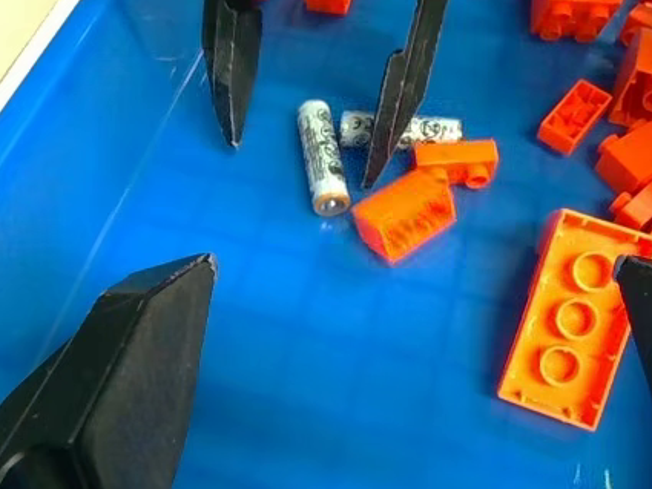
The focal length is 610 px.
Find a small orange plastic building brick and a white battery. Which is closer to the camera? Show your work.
Small orange plastic building brick: pixel (574, 328), depth ≈ 17.9 cm
White battery: pixel (322, 152), depth ≈ 21.9 cm
Compare the depths: 17.9 < 21.9
Closer: small orange plastic building brick
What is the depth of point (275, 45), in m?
0.258
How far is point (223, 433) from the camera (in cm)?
18.1
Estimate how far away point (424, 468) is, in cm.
17.6
